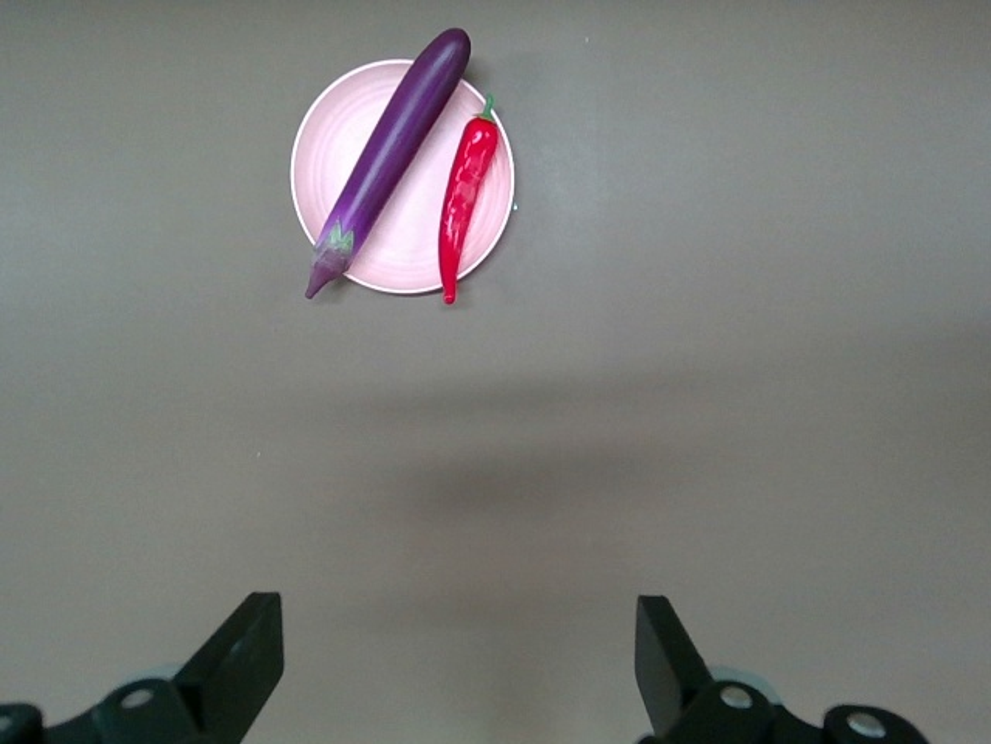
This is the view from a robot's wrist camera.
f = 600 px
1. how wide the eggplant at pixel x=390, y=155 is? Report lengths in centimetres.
approximately 3.7 centimetres
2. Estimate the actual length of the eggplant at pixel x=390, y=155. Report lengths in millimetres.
approximately 249 millimetres
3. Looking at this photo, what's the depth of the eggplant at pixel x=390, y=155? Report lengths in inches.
approximately 19.7 inches
